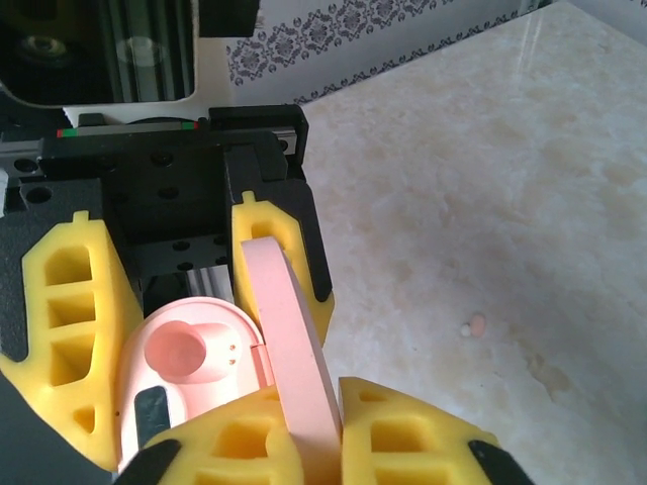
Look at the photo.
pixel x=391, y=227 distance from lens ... 50.2 centimeters
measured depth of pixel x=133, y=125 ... 12.4 centimeters
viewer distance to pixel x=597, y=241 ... 44.2 centimeters
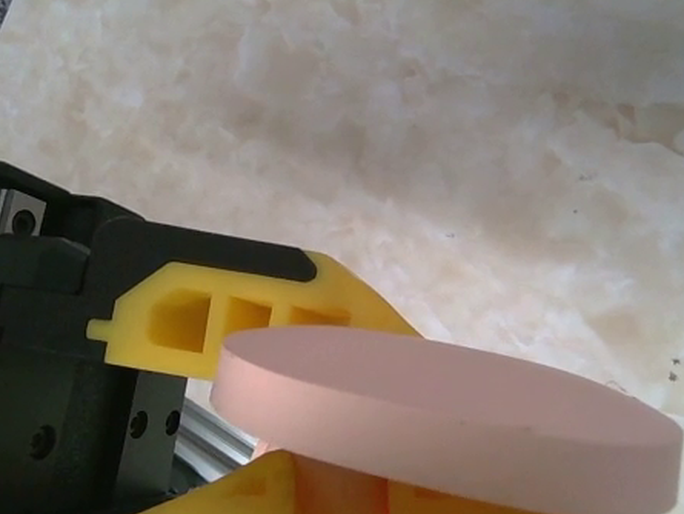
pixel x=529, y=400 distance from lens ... 7.1 centimeters
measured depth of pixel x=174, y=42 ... 45.7 centimeters
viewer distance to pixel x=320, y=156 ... 40.4 centimeters
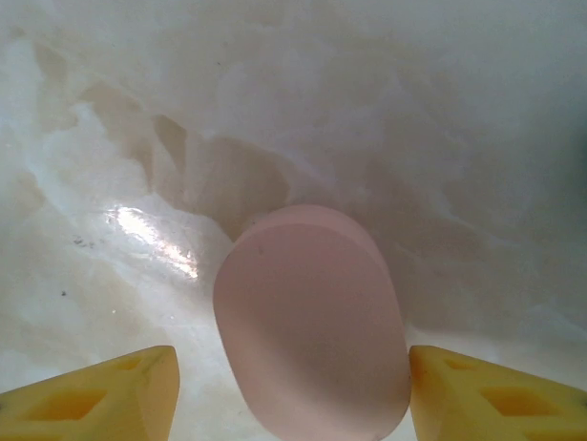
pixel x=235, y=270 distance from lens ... 8.0 centimeters
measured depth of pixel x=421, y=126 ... 9.0 centimeters
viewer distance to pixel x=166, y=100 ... 9.7 centimeters
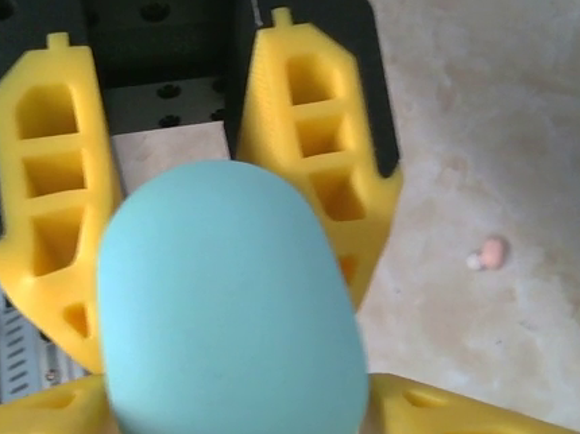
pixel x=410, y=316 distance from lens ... 37.9 centimeters
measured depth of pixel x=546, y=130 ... 41.4 centimeters
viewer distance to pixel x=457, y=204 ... 40.7 centimeters
